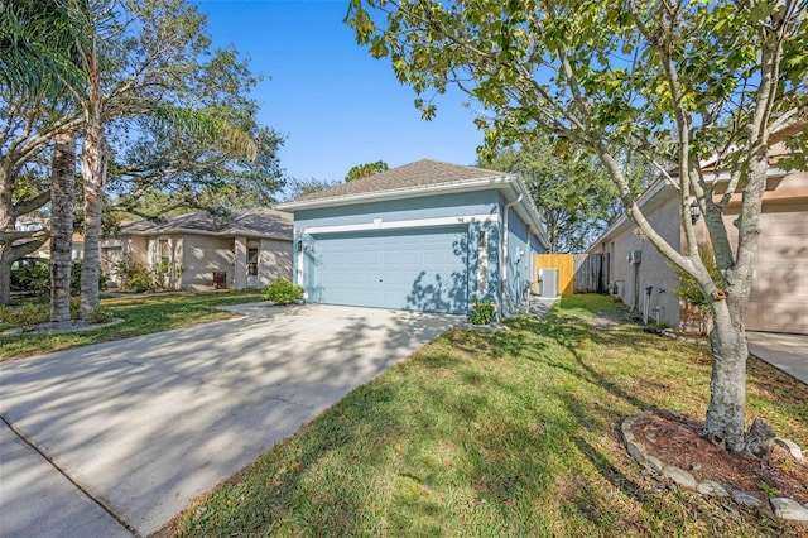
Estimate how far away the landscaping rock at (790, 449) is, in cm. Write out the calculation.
Edges: (775, 438), (803, 459)
True size ~ 27.3 cm
Apparent size = sqrt((803 - 775)**2 + (459 - 438)**2) = 35 px
Focal length ~ 330 px
Distance = focal length * true size / apparent size = 330 * 27.3 / 35 = 257.4 cm
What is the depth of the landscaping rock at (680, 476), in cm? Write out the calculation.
Edges: (663, 471), (697, 483)
True size ~ 24.2 cm
Apparent size = sqrt((697 - 663)**2 + (483 - 471)**2) = 36 px
Distance = focal length * true size / apparent size = 330 * 24.2 / 36 = 221.8 cm
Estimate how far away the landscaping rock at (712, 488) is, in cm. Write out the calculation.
Edges: (696, 487), (728, 493)
True size ~ 21.2 cm
Apparent size = sqrt((728 - 696)**2 + (493 - 487)**2) = 33 px
Distance = focal length * true size / apparent size = 330 * 21.2 / 33 = 212.0 cm
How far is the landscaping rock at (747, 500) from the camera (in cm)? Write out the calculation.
Edges: (731, 494), (762, 504)
True size ~ 19.8 cm
Apparent size = sqrt((762 - 731)**2 + (504 - 494)**2) = 33 px
Distance = focal length * true size / apparent size = 330 * 19.8 / 33 = 198.0 cm
